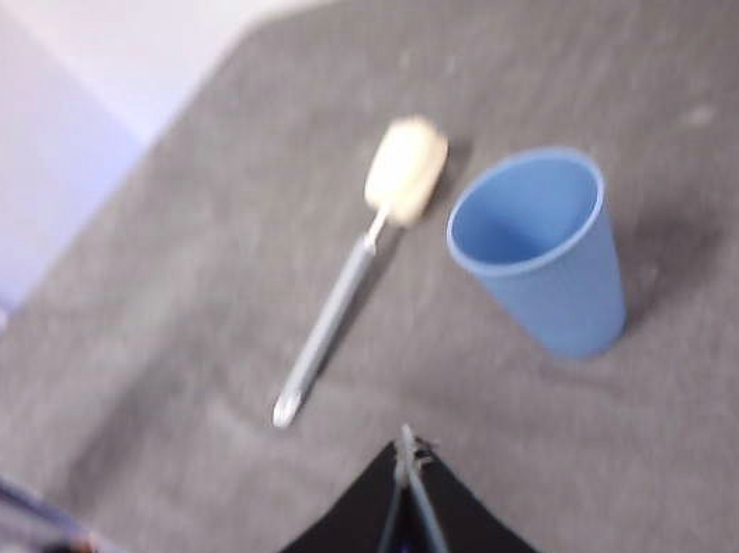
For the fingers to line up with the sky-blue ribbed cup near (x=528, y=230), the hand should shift 74 millimetres right.
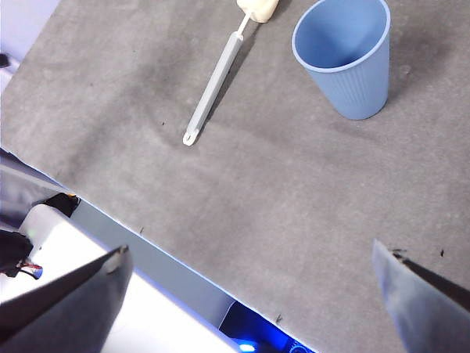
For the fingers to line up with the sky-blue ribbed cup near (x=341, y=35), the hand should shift 85 millimetres right.
